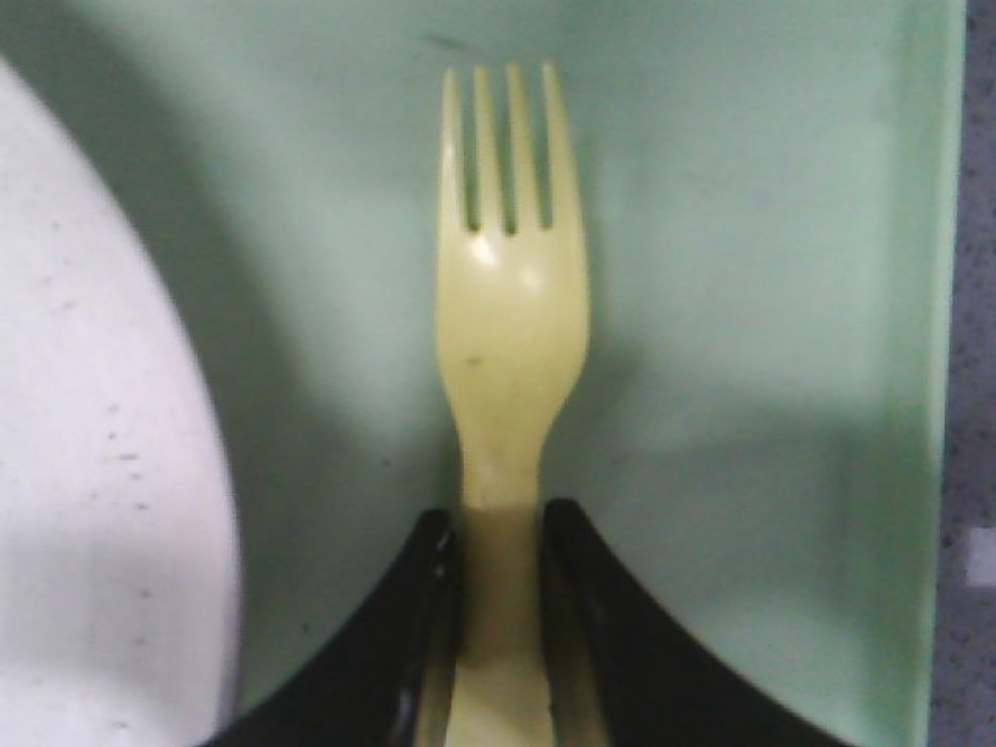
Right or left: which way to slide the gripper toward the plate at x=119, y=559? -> left
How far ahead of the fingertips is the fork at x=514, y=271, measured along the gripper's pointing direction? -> around 1.5 cm
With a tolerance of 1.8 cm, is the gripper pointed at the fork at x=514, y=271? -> no
